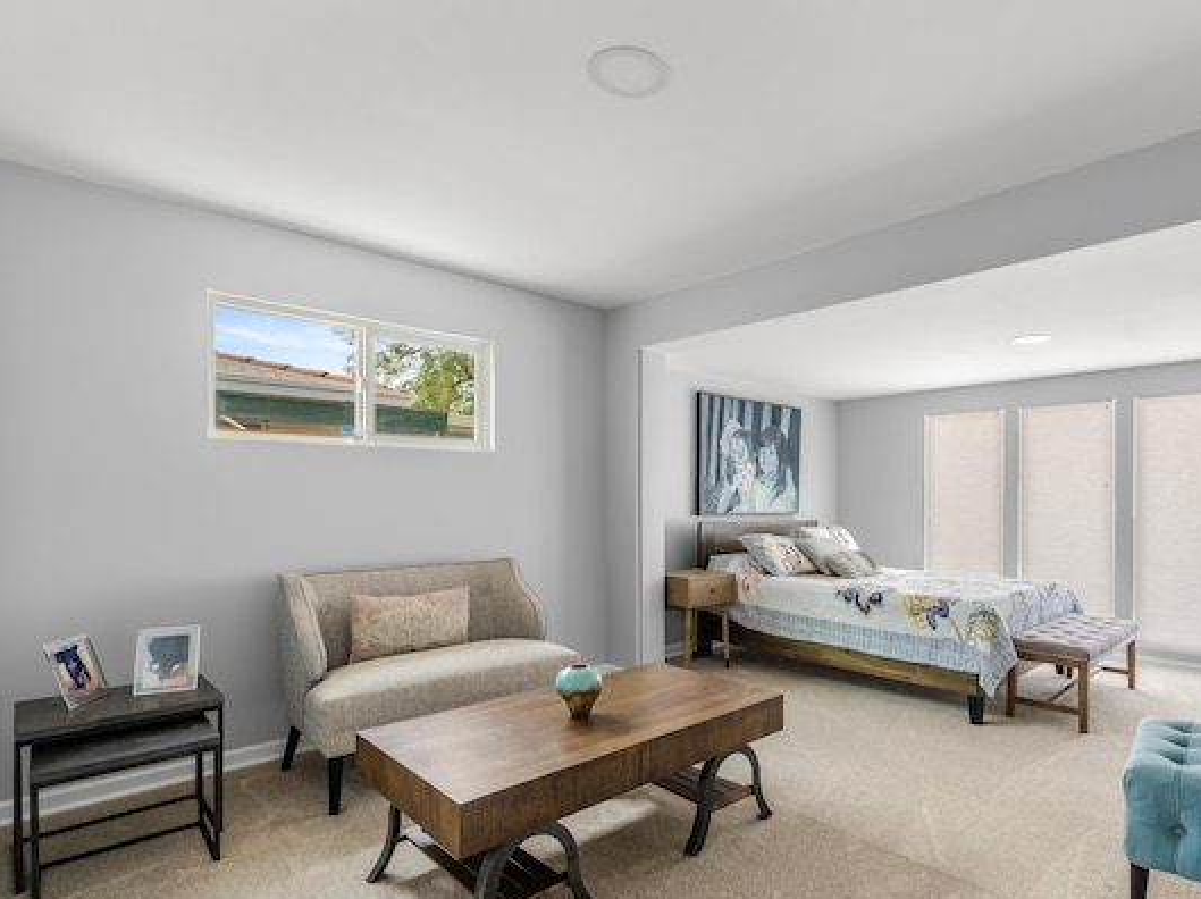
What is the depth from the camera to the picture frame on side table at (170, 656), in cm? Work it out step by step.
Edges: (166, 626), (166, 693)
True span across the view ≈ 25.5 cm
Apparent span = 693 − 626 = 67 px
Focal length ≈ 700 px
Depth = focal length × true span / apparent span = 700 × 25.5 / 67 = 266.4 cm
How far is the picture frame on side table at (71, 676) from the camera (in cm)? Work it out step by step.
Edges: (63, 639), (87, 702)
True span across the view ≈ 24.3 cm
Apparent span = √((87 − 63)² + (702 − 639)²) = 67 px
Depth = focal length × true span / apparent span = 700 × 24.3 / 67 = 253.9 cm
